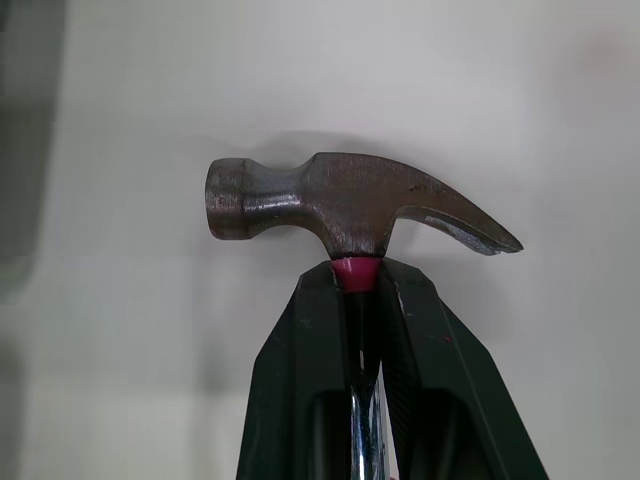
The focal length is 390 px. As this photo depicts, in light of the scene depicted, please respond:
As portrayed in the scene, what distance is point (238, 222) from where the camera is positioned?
0.094m

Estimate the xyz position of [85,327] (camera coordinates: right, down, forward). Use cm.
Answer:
(-6.4, 2.1, 10.8)

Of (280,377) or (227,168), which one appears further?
(227,168)

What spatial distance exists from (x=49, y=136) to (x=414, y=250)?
0.104 meters

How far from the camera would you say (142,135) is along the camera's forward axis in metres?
0.107

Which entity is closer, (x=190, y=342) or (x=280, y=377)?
(x=280, y=377)

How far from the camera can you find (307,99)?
105 millimetres

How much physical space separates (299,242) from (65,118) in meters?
0.074

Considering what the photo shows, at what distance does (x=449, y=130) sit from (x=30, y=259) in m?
0.119

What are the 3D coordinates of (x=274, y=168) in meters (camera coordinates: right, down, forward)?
(-0.012, -0.021, 0.104)

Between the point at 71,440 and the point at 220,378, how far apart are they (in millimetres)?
44

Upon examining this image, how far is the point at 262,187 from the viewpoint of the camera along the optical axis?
9.2cm

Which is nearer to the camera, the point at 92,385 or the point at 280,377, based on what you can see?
the point at 280,377

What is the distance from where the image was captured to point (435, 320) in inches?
2.75

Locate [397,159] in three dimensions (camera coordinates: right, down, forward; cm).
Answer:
(2.1, -2.3, 10.3)

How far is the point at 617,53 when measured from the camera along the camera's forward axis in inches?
4.16

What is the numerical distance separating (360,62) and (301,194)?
1.73 inches

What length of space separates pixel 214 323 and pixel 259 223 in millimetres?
32

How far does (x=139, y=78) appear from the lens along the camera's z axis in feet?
0.355

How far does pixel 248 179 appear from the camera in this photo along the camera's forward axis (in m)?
0.093

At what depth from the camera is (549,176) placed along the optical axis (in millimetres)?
103
